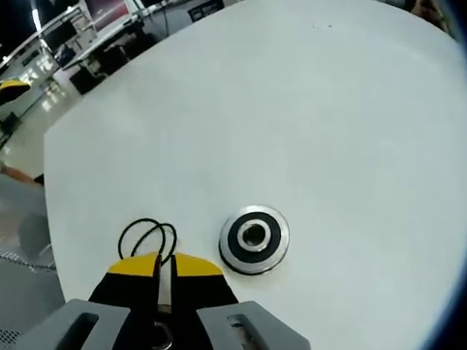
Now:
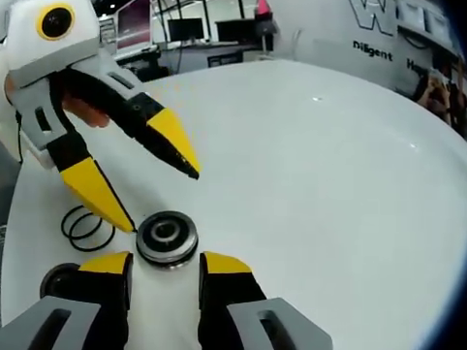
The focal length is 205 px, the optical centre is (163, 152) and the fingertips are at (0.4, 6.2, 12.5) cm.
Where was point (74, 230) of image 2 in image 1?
[138, 250]
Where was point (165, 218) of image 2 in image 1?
[249, 220]
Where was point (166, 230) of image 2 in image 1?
[254, 235]
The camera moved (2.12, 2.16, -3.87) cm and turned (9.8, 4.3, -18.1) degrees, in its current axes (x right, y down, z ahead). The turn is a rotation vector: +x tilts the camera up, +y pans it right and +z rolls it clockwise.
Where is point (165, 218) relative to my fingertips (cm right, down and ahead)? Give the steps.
In image 1: (249, 220)
Lens distortion: too large to triangulate
Depth by eye ≈ 14.0 cm
Right of the camera ≈ 0.1 cm
Down from the camera ≈ 4.7 cm
Offset = (right, down, depth) - fingertips = (0.1, 4.7, 14.0) - (0.4, 6.2, 12.5) = (-0.3, -1.5, 1.5) cm
Between the fingers? maybe
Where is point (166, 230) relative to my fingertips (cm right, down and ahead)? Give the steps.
In image 1: (254, 235)
Lens distortion: too large to triangulate
Depth by eye ≈ 13.1 cm
Right of the camera ≈ 0.2 cm
Down from the camera ≈ 5.2 cm
Offset = (right, down, depth) - fingertips = (0.2, 5.2, 13.1) - (0.4, 6.2, 12.5) = (-0.2, -1.0, 0.6) cm
Between the fingers? maybe
